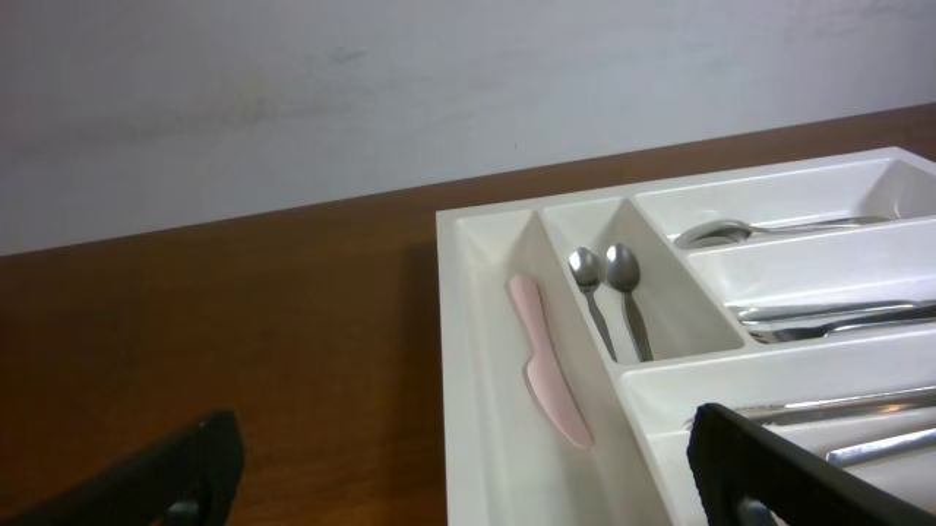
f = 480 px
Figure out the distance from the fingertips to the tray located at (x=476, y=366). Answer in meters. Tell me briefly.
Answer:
The tray located at (x=476, y=366) is 0.204 metres away.
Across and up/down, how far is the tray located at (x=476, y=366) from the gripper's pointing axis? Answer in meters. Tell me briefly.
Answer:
You'd move 0.004 metres right and 0.116 metres down.
